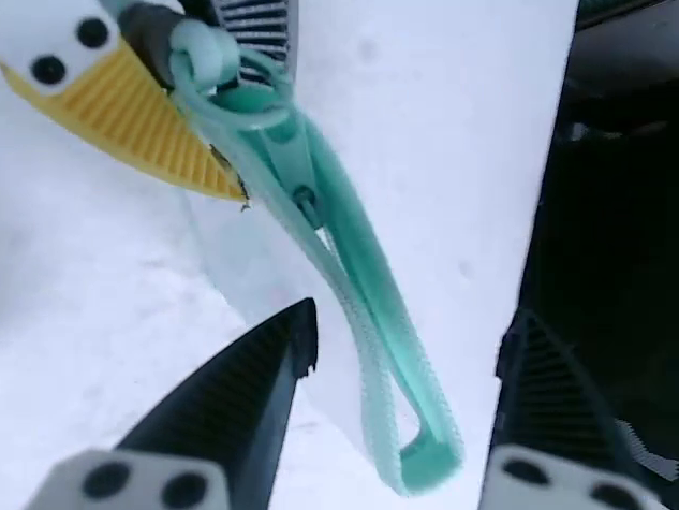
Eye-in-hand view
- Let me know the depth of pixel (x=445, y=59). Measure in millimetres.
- 410 mm.
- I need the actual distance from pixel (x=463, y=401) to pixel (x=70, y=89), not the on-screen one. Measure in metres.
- 0.46 m.
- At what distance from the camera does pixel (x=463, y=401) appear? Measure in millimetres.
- 488 mm.
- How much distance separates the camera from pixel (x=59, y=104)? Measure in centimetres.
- 11 cm.
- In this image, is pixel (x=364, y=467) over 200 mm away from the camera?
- Yes.
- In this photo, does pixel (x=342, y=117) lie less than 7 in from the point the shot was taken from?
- No.
